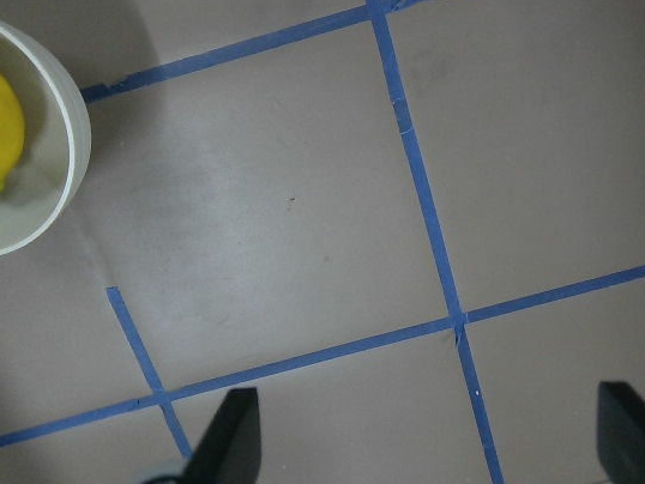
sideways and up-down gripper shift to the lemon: left 0.253 meters, up 0.091 meters
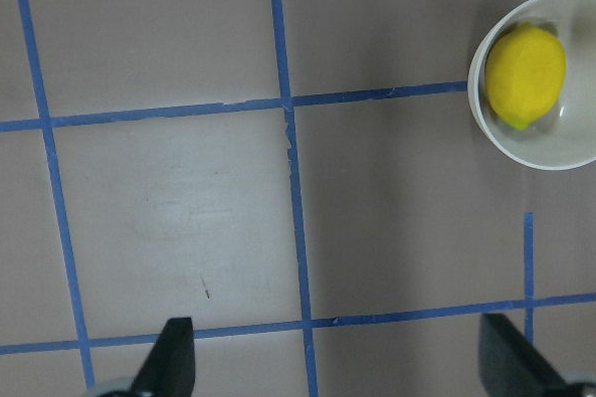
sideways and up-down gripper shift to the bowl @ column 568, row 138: right 0.245 meters, up 0.043 meters
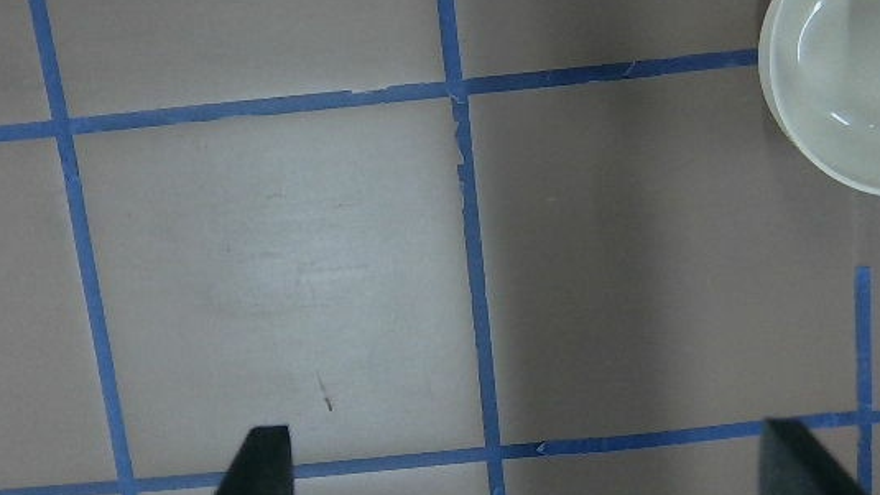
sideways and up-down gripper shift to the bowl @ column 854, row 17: right 0.217 meters, up 0.111 meters
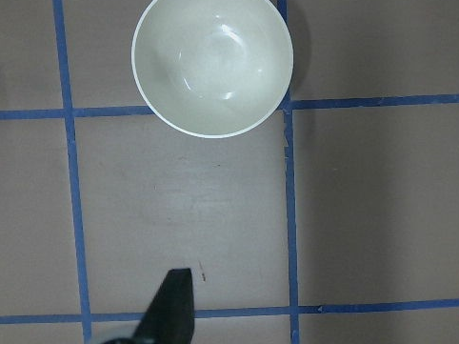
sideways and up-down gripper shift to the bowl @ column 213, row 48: left 0.098 meters, up 0.095 meters
